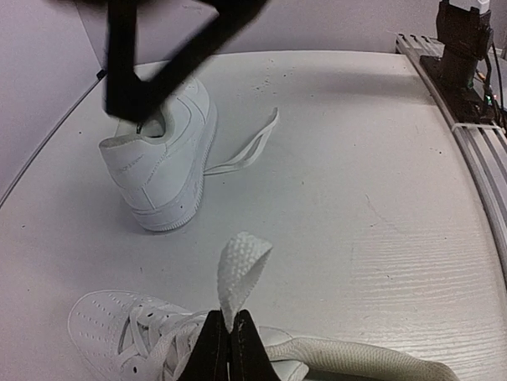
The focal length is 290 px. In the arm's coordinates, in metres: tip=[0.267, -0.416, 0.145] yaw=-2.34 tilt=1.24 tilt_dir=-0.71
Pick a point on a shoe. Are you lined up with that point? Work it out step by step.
Shoe: at (133, 336)
Where the gripper would land if lowered straight down: (264, 364)
Gap right in the image: about -0.076 m
Gap up in the image: about 0.007 m
Image right, in the arm's axes = (cos(yaw), sin(yaw)) = (cos(-2.34), sin(-2.34)) = (-0.696, -0.718)
Image up, in the arm's axes = (-sin(yaw), cos(yaw)) = (0.718, -0.696)
Move = gap right * image right + gap up * image up = -0.076 * (-0.696, -0.718) + 0.007 * (0.718, -0.696) = (0.058, 0.050) m
Target = tip + move = (0.267, -0.416) + (0.058, 0.050) = (0.325, -0.366) m
Distance to move = sqrt(0.058^2 + 0.050^2) = 0.077 m
Lined up (within 0.02 m)? 0.077 >= 0.02, so no
